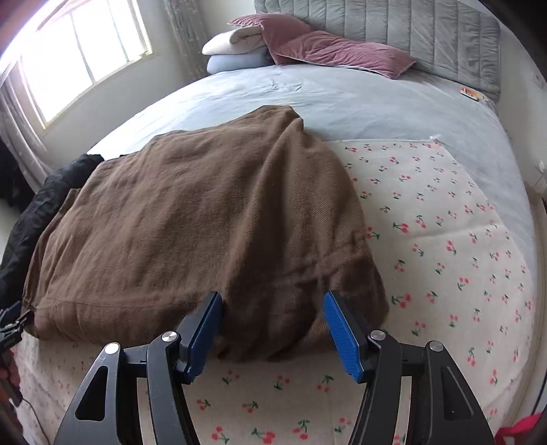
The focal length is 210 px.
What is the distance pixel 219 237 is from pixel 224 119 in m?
0.34

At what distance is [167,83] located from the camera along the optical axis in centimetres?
149.2

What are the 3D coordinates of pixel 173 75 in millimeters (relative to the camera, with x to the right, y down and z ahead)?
(-1048, -1672, 1476)

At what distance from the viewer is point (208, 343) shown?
8.1 cm

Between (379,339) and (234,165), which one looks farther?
(234,165)

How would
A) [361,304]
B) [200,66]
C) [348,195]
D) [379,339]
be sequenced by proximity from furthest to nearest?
1. [200,66]
2. [348,195]
3. [361,304]
4. [379,339]

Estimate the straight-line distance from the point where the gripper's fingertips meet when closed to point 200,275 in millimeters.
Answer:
53

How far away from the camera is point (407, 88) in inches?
17.63

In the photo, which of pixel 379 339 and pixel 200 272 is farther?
pixel 200 272

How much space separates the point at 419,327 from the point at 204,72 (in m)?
2.58

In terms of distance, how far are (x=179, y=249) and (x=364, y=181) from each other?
8.18 inches

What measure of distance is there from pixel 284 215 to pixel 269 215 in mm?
10

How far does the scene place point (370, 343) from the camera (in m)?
0.07

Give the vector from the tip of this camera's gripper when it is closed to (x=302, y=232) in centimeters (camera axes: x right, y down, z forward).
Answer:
(1.6, -4.1, 0.7)

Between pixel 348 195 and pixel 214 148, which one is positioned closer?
pixel 348 195

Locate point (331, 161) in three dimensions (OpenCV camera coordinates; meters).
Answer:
(0.049, -0.068, 0.172)

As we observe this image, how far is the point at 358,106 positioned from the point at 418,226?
31.2 centimetres

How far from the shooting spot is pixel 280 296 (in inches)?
4.68

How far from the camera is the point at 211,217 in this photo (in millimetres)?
168

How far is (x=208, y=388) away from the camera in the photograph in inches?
5.05

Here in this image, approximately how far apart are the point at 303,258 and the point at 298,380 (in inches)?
3.51

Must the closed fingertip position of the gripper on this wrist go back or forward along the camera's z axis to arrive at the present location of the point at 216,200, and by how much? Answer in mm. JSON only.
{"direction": "forward", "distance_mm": 45}

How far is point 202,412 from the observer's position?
0.378 feet

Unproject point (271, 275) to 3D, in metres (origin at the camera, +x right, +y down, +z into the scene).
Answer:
(-0.002, 0.022, 0.126)

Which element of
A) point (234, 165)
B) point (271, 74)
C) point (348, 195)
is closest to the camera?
point (348, 195)

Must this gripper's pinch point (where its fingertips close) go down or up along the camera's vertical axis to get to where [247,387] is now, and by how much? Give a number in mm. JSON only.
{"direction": "down", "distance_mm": 73}

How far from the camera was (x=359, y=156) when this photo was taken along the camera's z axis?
254 mm
